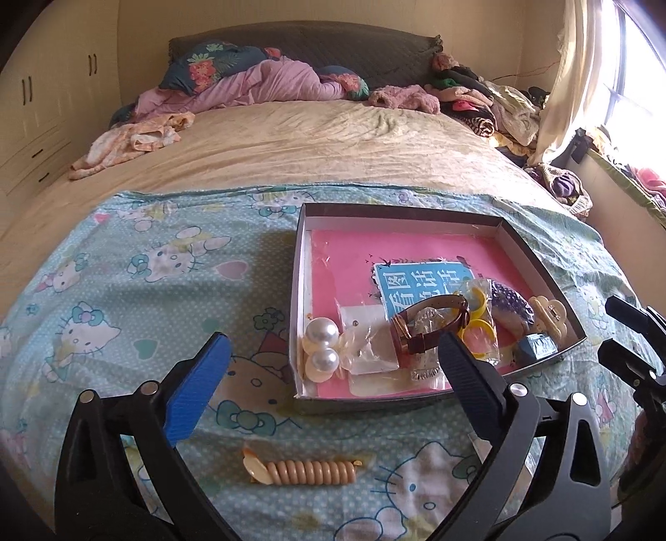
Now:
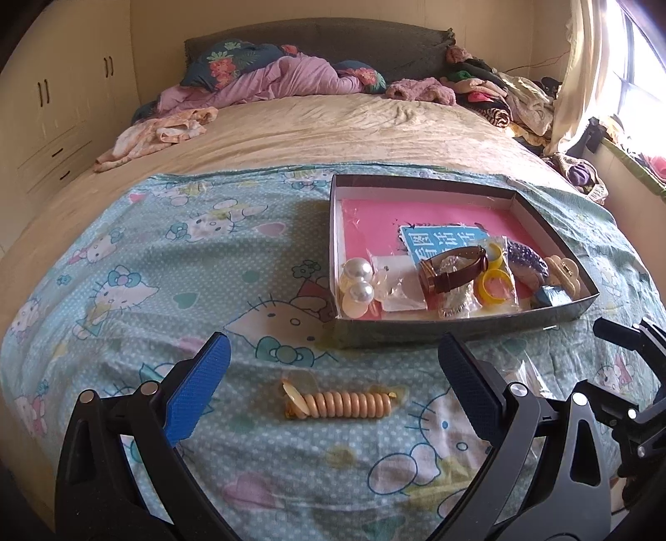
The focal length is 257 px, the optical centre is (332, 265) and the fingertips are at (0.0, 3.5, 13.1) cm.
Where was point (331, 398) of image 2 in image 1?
[293, 466]
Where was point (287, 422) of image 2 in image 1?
[252, 486]
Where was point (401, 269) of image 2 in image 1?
[372, 323]
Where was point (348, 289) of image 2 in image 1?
[311, 355]
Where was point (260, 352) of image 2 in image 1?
[221, 416]
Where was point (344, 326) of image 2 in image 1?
[306, 402]
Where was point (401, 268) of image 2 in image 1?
[372, 321]
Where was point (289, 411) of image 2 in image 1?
[253, 477]
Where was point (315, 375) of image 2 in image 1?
[277, 446]
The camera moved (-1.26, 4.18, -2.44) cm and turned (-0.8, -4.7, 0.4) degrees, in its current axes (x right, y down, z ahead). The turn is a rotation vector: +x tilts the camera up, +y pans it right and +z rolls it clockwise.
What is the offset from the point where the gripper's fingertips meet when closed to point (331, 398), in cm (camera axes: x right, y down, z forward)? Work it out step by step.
Match in image 1: (293, 466)
Lens distortion: too large to triangulate
Depth ≈ 15.4 cm
Right of the camera ≈ -0.1 cm
Down from the camera ≈ 8.8 cm
From the fingertips = (right, down, depth) - fingertips = (-0.1, 8.8, 15.4) - (0.0, 3.5, 13.1) = (-0.1, 5.3, 2.3) cm
Would closing now pinch that exact spot? no
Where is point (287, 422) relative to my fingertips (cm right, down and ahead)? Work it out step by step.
Match in image 1: (252, 486)
Lens distortion: too large to triangulate
Depth ≈ 14.7 cm
Right of the camera ≈ -3.0 cm
Down from the camera ≈ 10.6 cm
From the fingertips = (right, down, depth) - fingertips = (-3.0, 10.6, 14.7) - (0.0, 3.5, 13.1) = (-3.0, 7.1, 1.6) cm
Would closing now pinch that exact spot? no
